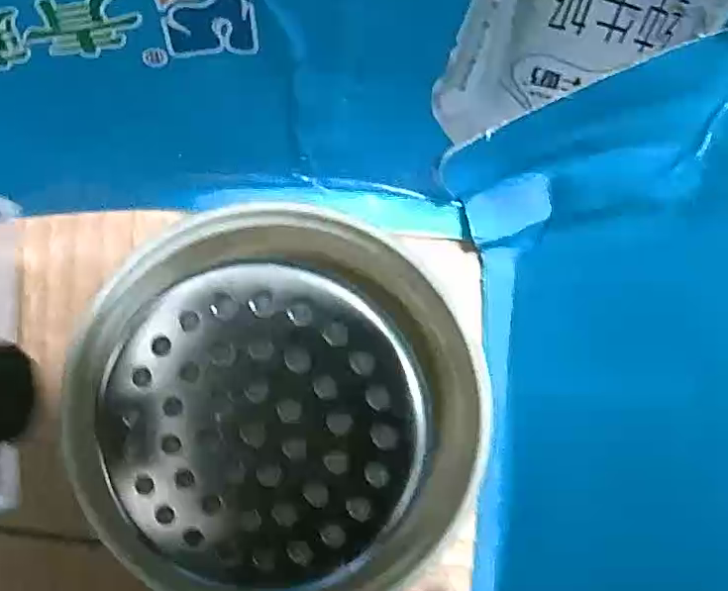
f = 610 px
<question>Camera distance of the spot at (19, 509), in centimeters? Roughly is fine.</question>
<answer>13 cm</answer>
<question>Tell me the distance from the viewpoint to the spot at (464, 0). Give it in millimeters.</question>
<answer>81 mm</answer>
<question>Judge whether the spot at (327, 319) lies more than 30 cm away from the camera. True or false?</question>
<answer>false</answer>
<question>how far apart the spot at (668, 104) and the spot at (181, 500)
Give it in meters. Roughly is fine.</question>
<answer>0.12 m</answer>
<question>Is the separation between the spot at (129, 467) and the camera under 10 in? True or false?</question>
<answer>true</answer>
